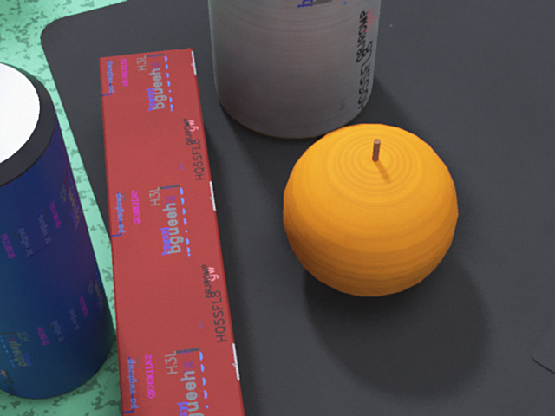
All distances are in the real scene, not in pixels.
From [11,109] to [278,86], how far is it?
0.514 feet

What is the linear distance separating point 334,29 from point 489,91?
106 mm

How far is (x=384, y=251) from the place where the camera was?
36.5 cm

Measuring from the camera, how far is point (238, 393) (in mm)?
336

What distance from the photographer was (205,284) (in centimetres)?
36.2

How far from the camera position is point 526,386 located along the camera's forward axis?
38.5 cm

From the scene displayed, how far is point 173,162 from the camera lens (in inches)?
15.57

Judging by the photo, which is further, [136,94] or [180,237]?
[136,94]

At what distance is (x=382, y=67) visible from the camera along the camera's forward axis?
1.592 feet

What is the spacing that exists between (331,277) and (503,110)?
142mm

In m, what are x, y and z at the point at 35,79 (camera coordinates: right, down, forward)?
(-0.073, -0.039, 0.304)

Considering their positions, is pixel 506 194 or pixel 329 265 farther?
pixel 506 194

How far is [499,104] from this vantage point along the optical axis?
0.471m

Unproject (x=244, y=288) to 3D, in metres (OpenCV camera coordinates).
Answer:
(-0.014, 0.033, 0.411)

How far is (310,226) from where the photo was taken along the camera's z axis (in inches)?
14.66

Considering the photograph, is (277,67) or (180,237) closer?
(180,237)

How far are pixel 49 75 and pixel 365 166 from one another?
190 mm

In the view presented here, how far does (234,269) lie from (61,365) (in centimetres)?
8.6

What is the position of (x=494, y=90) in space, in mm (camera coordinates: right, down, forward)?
(102, -55, 476)

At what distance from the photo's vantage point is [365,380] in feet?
1.268

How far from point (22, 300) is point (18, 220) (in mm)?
40
